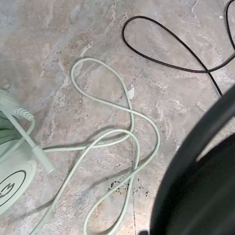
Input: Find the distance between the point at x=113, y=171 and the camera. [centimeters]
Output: Roughly 39.0 cm.
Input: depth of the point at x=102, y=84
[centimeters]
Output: Approximately 43.4 cm.
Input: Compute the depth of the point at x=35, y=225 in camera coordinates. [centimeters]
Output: The depth is 36.9 cm.
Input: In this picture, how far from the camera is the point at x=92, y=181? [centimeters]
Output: It's roughly 38.5 cm from the lens.
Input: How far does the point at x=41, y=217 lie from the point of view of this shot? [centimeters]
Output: Looks like 37.1 cm.
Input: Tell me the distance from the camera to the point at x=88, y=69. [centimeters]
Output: The camera is 44.2 cm from the point at x=88, y=69.
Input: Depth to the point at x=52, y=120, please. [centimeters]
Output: Depth: 41.3 cm.
